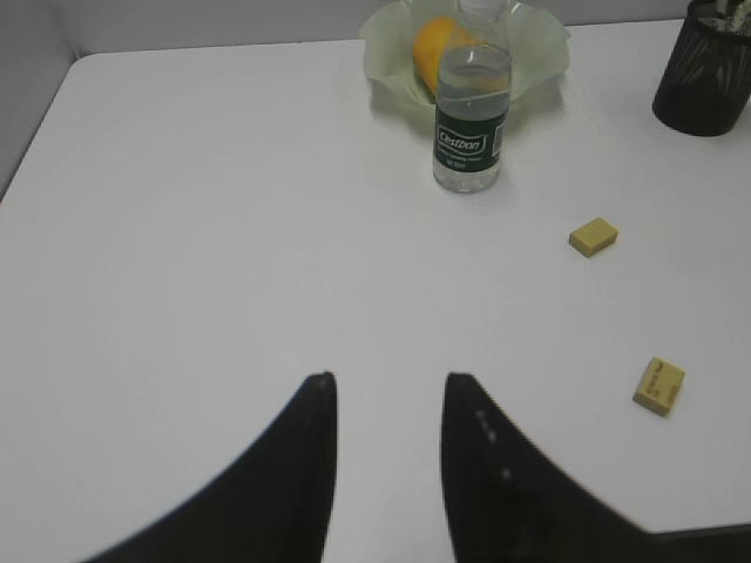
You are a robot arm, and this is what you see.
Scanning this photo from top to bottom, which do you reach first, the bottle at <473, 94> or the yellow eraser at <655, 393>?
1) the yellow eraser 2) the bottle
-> 2
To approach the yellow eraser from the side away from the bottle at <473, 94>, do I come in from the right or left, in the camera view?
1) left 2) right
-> 2
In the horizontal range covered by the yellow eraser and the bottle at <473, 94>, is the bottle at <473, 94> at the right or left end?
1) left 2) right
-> 1
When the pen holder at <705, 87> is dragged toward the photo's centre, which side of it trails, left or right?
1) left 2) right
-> 2
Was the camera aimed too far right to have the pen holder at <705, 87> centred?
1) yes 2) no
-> 2
